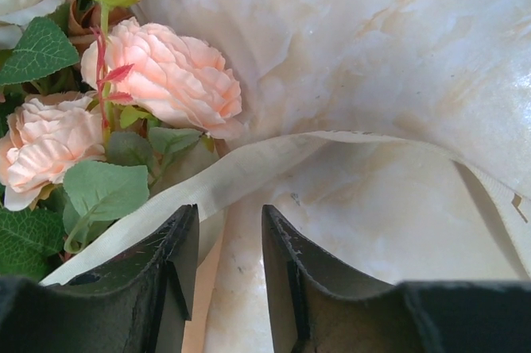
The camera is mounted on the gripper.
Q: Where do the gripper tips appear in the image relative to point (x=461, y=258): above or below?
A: above
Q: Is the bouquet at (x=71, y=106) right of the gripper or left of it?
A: left
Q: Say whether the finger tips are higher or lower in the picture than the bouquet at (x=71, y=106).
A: lower
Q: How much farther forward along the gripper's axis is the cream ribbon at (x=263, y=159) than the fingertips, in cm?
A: 2.2
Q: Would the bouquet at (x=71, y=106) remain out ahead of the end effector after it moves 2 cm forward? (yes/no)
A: yes
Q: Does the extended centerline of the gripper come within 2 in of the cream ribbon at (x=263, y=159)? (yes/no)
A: yes
